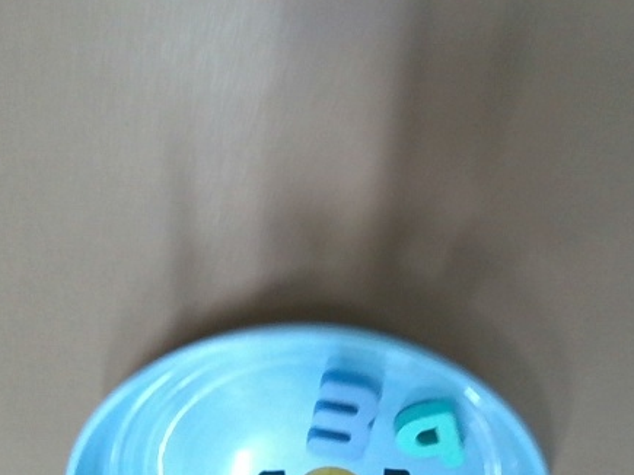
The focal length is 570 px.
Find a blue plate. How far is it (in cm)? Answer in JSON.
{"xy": [169, 456], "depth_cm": 23.3}
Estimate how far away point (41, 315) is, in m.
0.211
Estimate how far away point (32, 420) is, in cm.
23.3
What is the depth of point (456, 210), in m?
0.194
